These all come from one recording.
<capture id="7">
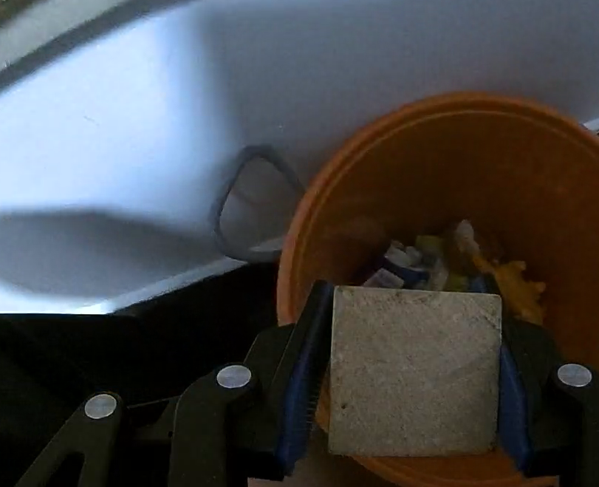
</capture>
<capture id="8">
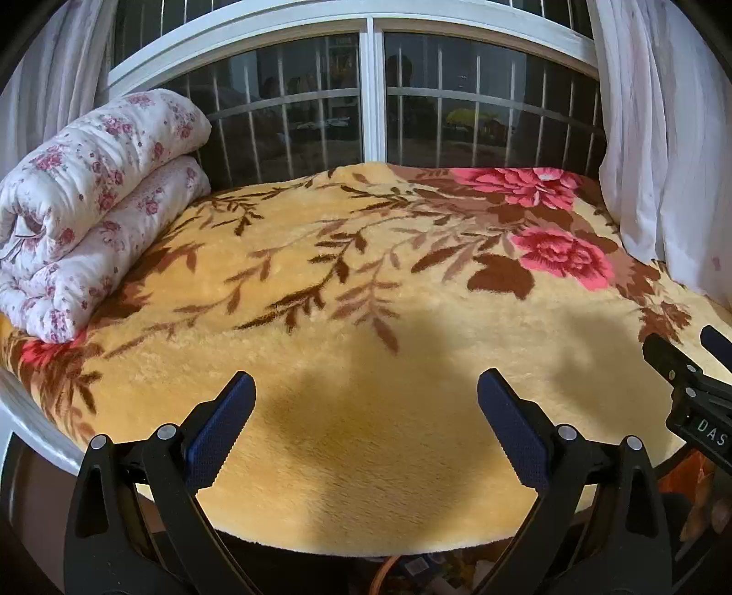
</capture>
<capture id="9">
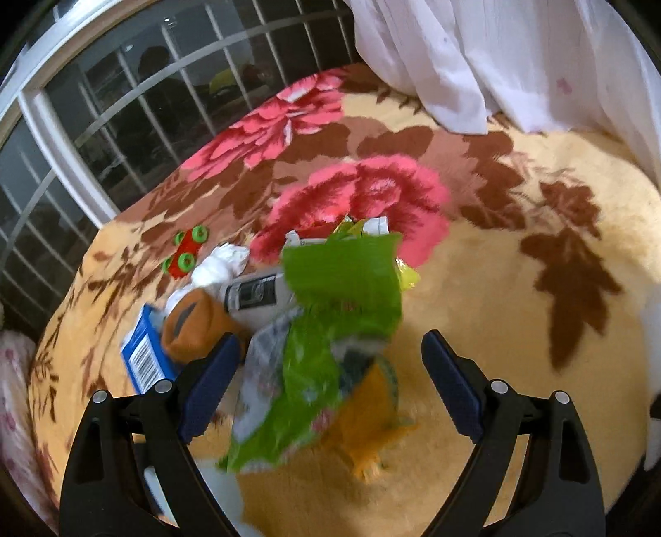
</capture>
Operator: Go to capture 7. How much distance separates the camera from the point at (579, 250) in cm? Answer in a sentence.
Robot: Along the camera's viewing axis, the point at (579, 250) is 30.1cm out.
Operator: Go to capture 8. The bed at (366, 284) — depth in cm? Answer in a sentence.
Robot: The bed at (366, 284) appears at a camera distance of 33.1cm.
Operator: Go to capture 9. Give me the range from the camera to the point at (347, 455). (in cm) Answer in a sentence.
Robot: Relative to the camera, the point at (347, 455) sits at a depth of 10.9cm.
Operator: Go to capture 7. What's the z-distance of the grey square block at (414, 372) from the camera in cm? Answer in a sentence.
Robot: The depth of the grey square block at (414, 372) is 8.9cm.
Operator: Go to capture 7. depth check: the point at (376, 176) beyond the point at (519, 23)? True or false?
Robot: true
